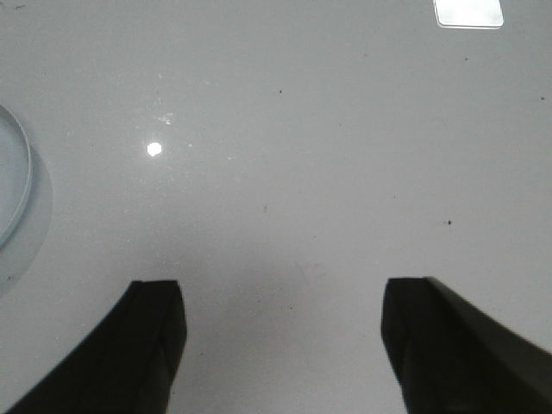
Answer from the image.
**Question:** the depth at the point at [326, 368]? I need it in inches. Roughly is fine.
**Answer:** 12in

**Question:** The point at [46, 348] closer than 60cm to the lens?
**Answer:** Yes

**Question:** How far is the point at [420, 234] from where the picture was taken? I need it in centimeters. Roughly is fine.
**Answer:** 34cm

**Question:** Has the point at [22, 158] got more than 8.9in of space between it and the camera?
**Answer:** Yes

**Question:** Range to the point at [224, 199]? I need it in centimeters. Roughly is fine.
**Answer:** 35cm

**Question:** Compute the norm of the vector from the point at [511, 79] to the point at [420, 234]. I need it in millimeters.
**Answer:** 191mm

